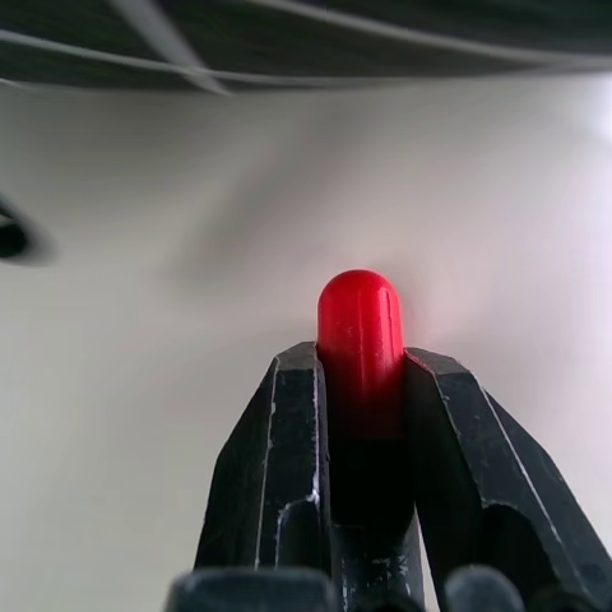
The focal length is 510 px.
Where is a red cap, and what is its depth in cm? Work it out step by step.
Pixel: (361, 356)
Opposite edges: (360, 270), (360, 439)
Apparent size = 439 - 270 = 169 px
True size ≈ 3.1 cm
Depth = focal length × true size / apparent size = 510 × 3.1 / 169 = 9.4 cm
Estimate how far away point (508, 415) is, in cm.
7.1
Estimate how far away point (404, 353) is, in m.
0.09
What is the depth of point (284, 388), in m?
0.08
